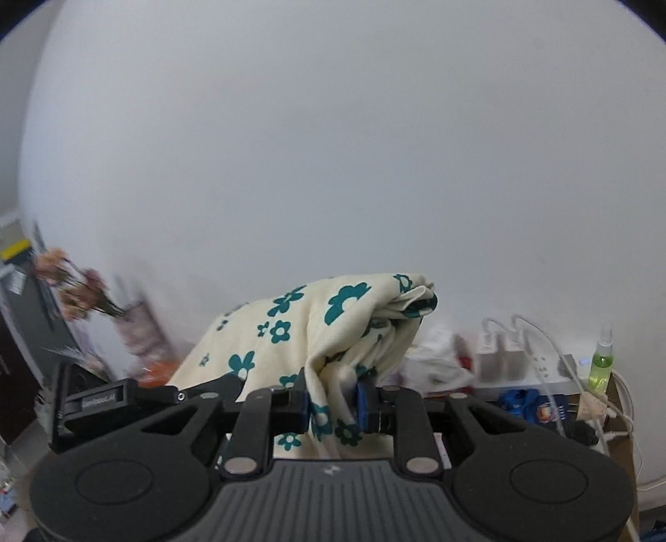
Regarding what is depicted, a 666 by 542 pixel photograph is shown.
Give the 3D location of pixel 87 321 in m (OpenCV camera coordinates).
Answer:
(-1.639, 0.126, 1.593)

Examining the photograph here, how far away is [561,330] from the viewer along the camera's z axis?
34.9 cm

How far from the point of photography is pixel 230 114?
42.6cm

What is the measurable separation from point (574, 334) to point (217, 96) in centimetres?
67.3

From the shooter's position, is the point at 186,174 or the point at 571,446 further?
the point at 186,174

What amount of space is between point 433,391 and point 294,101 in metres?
0.445

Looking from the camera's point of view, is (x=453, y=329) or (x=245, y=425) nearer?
(x=245, y=425)

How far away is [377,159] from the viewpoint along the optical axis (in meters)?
0.371

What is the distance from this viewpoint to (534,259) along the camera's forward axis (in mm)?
334

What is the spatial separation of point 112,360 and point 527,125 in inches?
86.56

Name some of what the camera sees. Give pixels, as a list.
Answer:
- green spray bottle (602, 363)

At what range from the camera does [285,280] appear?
56.8 cm

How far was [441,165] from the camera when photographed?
0.337 metres

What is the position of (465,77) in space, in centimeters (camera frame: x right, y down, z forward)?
(15.2, -25.6, 25.9)

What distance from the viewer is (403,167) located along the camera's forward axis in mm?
362

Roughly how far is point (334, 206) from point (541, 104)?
12.72 inches

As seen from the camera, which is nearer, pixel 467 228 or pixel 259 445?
pixel 259 445

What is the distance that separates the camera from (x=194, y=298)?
2.462 feet
